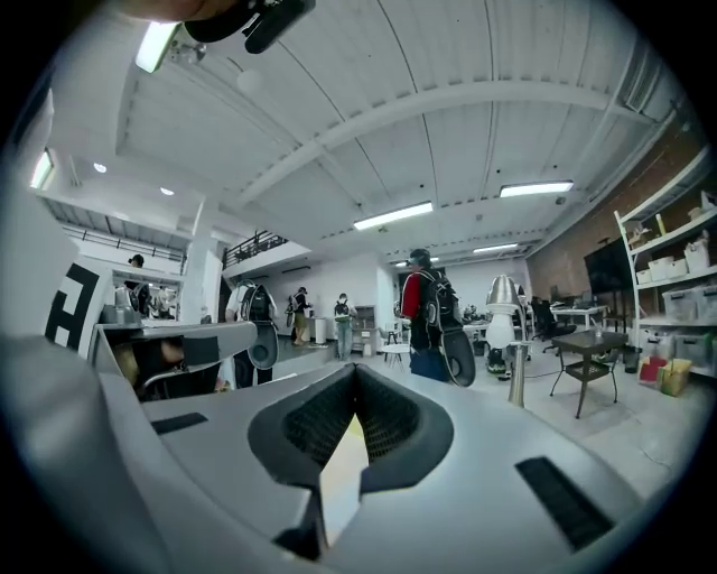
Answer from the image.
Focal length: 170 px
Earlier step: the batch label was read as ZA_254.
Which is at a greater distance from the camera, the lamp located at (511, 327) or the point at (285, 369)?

The point at (285, 369)

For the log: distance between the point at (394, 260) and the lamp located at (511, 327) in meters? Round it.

5.1 m

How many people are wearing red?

One person

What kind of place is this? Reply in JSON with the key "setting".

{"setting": "large indoor workspace"}

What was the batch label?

ZA_254

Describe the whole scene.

A fisheye view looks past a grey device with a black, ridged gripping part into a large room with a white ceiling and long lights. Several people are standing around, some wearing bulky gear on their backs. On the right are a small dark table, a large black screen and white shelves holding bins and other items.

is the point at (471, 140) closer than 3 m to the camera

Yep

